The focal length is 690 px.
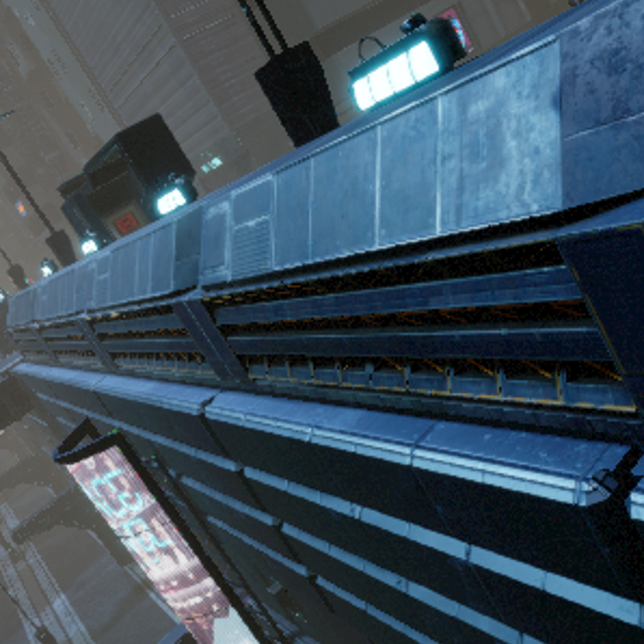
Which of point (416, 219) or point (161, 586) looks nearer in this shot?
point (416, 219)

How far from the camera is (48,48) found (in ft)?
128

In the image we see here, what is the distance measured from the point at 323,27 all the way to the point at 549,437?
22.8 metres

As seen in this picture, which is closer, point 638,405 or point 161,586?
point 638,405

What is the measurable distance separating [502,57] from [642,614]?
3.37 metres

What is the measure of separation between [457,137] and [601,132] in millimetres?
971

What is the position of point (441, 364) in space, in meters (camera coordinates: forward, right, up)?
(5.22, 0.90, -0.31)

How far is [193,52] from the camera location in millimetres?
25755

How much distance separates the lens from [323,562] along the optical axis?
339 inches

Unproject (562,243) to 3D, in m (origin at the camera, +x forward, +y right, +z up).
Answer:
(3.40, 1.19, 0.40)

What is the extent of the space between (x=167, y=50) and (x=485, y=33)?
1285 centimetres

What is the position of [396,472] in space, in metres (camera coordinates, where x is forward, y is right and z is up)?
(5.40, 0.58, -1.15)

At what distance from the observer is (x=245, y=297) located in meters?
6.85

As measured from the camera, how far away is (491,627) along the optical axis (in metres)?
5.94

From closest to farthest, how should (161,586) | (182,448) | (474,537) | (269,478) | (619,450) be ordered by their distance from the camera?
1. (619,450)
2. (474,537)
3. (269,478)
4. (182,448)
5. (161,586)

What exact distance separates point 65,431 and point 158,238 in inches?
634

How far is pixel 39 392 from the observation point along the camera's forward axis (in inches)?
870

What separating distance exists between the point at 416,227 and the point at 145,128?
11.1 metres

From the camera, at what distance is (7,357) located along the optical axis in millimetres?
28039

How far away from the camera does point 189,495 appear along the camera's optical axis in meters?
12.9

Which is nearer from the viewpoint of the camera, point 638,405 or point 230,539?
point 638,405

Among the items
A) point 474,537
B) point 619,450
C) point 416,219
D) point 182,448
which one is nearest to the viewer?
point 619,450

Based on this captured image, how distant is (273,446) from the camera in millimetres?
7339
